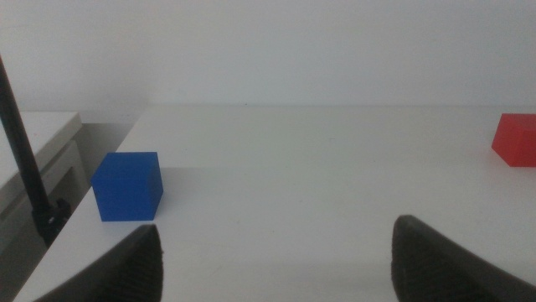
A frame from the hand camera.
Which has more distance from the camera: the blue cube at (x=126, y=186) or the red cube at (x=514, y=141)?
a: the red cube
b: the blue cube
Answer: a
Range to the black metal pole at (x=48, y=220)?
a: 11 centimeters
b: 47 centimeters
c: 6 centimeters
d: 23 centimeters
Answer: b
